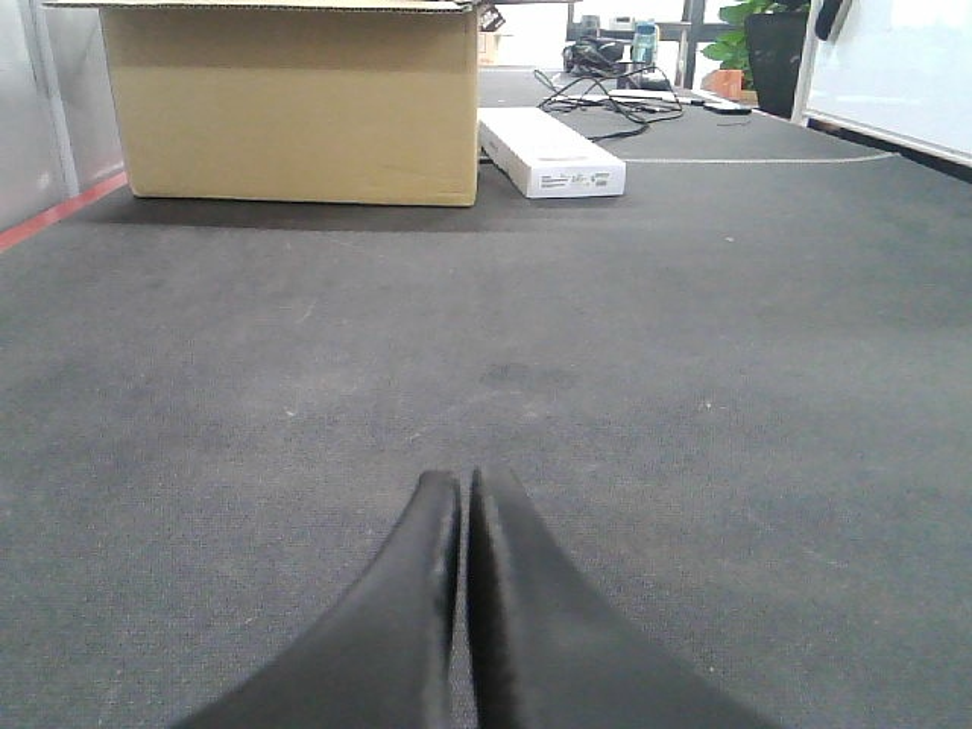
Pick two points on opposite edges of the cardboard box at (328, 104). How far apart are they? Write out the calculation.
Real size: about 45.1 cm
Opposite edges: (114, 104), (477, 104)
Size in pixels = 477 - 114 = 363 px
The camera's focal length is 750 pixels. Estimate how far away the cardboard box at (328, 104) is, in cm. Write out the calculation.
Distance = focal length * real size / size in pixels = 750 * 45.1 / 363 = 93.2 cm
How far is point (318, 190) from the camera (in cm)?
98.6
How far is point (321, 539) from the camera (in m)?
0.376
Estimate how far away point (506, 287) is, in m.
0.716
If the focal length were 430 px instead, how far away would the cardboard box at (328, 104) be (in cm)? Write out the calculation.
Distance = focal length * real size / size in pixels = 430 * 45.1 / 363 = 53.4 cm
